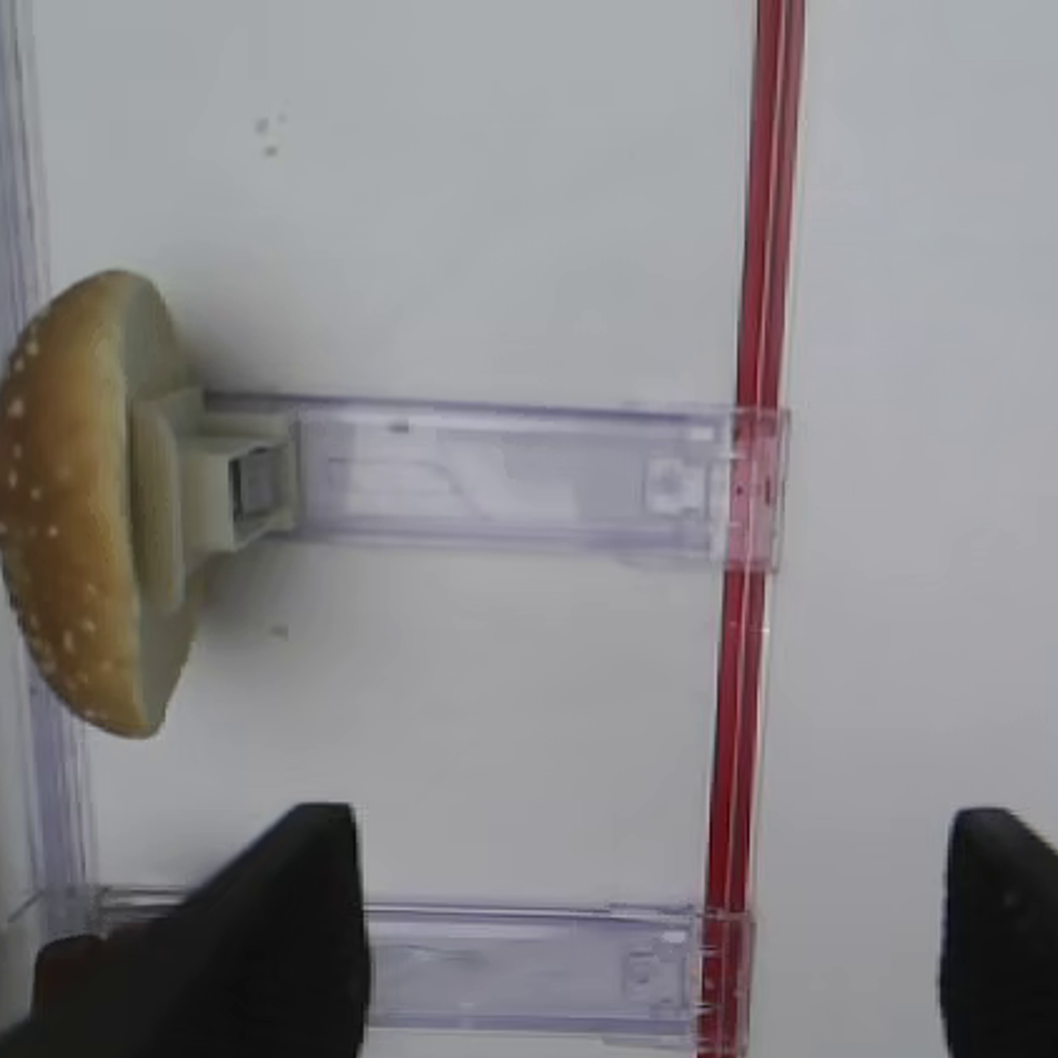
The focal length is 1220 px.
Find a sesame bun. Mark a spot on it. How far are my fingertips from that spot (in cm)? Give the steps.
Where the fingertips would meet: pixel (654, 902), depth ≈ 11.9 cm
Sesame bun: pixel (101, 352), depth ≈ 20.2 cm
Ahead = object depth − fingertip depth = 20.2 − 11.9 = 8.3 cm
Right of the fingertips ≈ -9.1 cm
Down from the fingertips ≈ -6.8 cm
Distance = √(ahead² + right² + down²) = √(8.3² + (-9.1)² + (-6.8)²) = 14.1 cm
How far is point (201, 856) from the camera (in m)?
0.304
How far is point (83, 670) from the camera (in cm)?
21.2
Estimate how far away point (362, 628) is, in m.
0.290
